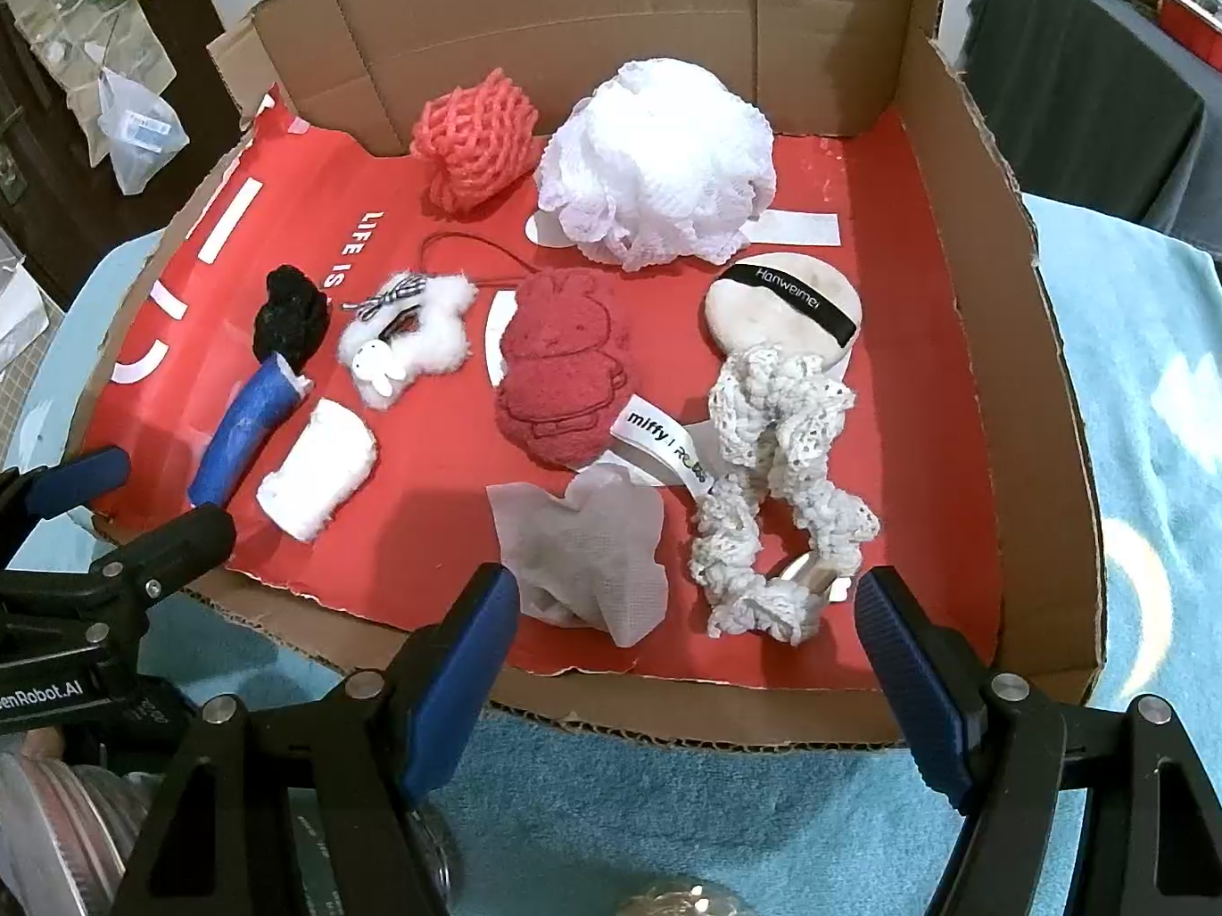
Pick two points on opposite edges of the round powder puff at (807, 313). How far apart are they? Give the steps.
Physical size ≈ 5.4 cm
Edges: (707, 292), (861, 325)
Size in the image = √((861 − 707)² + (325 − 292)²) = 157 px
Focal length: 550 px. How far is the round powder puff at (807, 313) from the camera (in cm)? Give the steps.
Distance = focal length × physical size ÷ size in the image = 550 × 5.4 ÷ 157 = 18.9 cm
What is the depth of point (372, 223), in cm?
24.5
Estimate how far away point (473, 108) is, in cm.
19.0
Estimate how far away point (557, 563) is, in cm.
13.7
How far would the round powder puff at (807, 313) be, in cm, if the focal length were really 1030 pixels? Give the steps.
Distance = focal length × physical size ÷ size in the image = 1030 × 5.4 ÷ 157 = 35.4 cm
